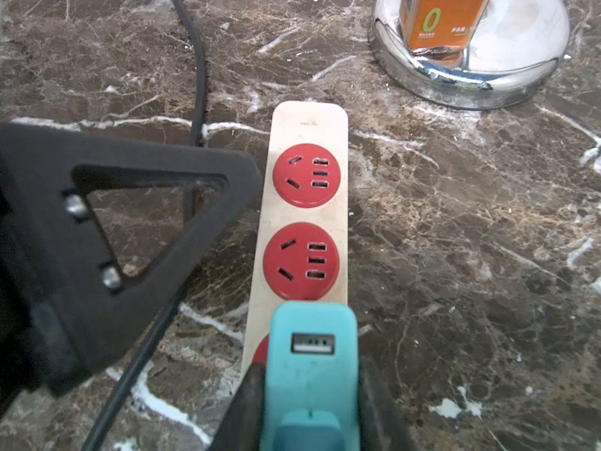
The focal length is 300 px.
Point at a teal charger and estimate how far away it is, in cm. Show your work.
Location: (310, 428)
Opposite edges: (265, 387), (358, 387)
Size in the image = 358 - 265 = 93 px
Actual size ≈ 2.5 cm
Depth = focal length · actual size / size in the image = 300 · 2.5 / 93 = 8.1 cm
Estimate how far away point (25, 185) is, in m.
0.07
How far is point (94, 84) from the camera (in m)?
0.24
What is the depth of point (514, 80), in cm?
19.9
